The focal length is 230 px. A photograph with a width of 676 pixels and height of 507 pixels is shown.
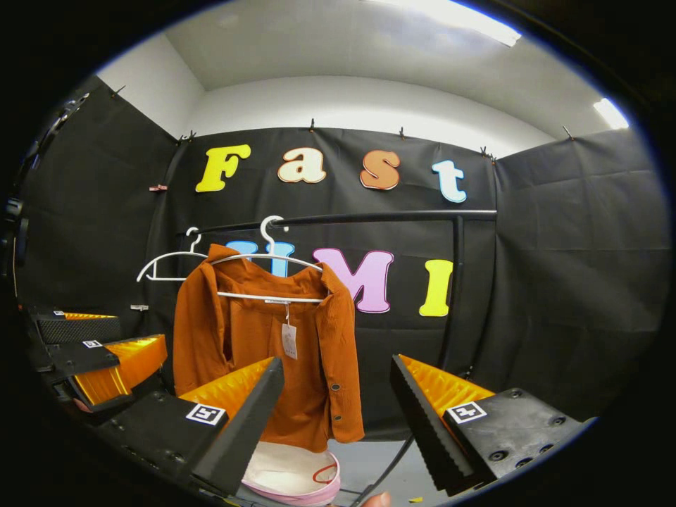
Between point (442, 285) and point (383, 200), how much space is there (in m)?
0.547

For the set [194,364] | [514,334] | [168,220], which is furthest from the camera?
[168,220]

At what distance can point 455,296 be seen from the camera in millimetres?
304

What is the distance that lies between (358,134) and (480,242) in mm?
933

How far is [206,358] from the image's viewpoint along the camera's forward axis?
0.370 meters

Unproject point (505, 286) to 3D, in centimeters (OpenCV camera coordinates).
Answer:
(86.2, 18.8, 91.0)

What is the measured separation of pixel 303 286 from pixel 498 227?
1.100 meters

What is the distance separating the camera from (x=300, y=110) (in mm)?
1137

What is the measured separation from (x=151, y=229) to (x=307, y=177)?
35.27 inches

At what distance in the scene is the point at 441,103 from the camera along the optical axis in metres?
1.225

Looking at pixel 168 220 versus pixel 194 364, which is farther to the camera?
pixel 168 220

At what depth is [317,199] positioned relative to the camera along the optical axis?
1.047 meters

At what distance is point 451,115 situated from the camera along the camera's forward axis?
3.950ft

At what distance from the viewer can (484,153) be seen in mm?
1071

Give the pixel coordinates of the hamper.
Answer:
[292,477]

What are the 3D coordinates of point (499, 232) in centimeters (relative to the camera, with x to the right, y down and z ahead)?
(87.4, -13.3, 99.0)

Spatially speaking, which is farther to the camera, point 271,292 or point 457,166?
point 457,166

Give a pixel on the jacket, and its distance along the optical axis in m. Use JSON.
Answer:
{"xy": [265, 351], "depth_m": 0.459}

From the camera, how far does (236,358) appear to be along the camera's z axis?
395mm
